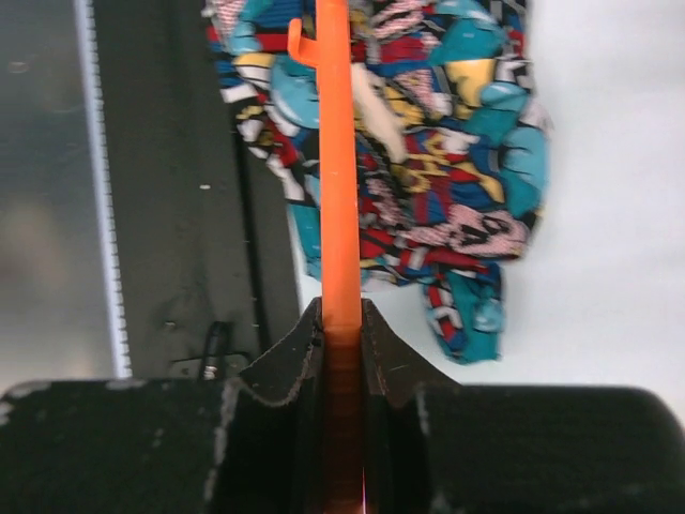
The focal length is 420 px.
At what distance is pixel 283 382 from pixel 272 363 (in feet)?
0.037

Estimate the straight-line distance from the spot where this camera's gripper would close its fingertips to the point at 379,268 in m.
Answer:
0.205

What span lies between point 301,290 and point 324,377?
27.4 centimetres

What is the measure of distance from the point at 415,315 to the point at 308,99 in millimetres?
205

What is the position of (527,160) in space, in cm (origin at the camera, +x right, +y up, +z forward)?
(15.7, 8.1, 35.5)

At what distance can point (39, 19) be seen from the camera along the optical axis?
38.3 cm

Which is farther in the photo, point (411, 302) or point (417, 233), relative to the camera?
point (411, 302)

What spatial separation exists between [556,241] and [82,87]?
45.7 cm

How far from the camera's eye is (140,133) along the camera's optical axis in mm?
380

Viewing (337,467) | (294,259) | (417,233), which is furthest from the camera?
(294,259)

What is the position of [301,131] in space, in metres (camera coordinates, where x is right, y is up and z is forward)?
(-0.032, 0.095, 0.320)

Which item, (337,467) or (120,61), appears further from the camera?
(120,61)

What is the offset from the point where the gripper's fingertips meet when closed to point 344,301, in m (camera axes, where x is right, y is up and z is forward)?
(0.001, 0.005, -0.039)

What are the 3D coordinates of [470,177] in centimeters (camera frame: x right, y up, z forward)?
(10.3, 6.3, 33.8)

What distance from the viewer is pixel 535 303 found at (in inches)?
14.99

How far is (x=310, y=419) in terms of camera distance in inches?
2.92

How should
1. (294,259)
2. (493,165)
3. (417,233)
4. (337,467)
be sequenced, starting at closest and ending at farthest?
1. (337,467)
2. (417,233)
3. (493,165)
4. (294,259)

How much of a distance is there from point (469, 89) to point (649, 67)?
7.51 inches

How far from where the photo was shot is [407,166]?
12.84 inches

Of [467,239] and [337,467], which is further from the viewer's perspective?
[467,239]

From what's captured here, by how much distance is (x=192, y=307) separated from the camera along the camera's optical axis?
0.372 metres

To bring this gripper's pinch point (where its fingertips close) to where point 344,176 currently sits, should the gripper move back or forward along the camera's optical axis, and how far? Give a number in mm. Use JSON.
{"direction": "back", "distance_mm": 31}

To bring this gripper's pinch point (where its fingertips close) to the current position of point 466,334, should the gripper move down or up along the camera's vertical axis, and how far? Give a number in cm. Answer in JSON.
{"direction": "down", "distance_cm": 5.0}

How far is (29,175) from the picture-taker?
0.374 m

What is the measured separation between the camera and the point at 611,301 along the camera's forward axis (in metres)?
0.383

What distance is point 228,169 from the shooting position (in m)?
0.381

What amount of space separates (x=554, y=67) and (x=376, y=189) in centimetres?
22.8
